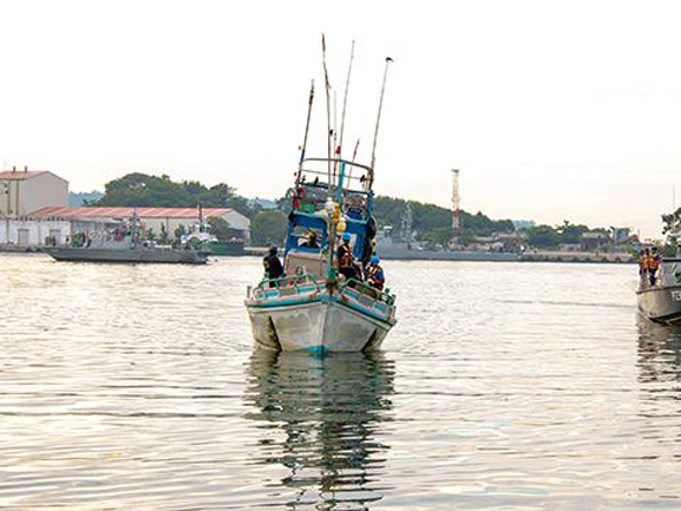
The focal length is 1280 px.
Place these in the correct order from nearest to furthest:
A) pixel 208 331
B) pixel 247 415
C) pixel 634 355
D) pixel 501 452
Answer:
pixel 501 452 → pixel 247 415 → pixel 634 355 → pixel 208 331

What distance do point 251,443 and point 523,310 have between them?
48.3 metres

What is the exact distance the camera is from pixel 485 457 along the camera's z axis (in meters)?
18.7

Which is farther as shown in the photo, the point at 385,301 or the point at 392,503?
the point at 385,301

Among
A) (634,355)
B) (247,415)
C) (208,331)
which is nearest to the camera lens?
(247,415)

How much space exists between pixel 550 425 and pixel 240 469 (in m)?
6.79

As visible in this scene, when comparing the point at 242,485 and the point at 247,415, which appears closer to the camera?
the point at 242,485

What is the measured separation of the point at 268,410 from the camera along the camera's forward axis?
23.9m

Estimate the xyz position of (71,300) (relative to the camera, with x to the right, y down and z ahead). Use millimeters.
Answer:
(-14418, 2403, 68458)

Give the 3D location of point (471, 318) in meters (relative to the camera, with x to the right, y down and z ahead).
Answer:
(6.12, 2.92, 59.71)

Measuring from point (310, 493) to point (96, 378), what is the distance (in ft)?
45.7

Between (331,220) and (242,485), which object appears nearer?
(242,485)

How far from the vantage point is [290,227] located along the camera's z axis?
40127 millimetres

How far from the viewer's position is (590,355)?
3796 centimetres

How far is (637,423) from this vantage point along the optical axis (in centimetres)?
2270

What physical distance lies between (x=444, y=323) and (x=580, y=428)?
32.9m

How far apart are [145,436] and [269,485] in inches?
168

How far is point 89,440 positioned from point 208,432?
2.01 metres

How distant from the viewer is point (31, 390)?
2646 centimetres

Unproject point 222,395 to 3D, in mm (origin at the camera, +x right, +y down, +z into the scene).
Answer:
(-2399, 2855, 25972)

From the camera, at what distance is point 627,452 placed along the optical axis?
19.4 m

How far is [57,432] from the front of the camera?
67.4ft

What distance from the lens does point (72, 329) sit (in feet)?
150
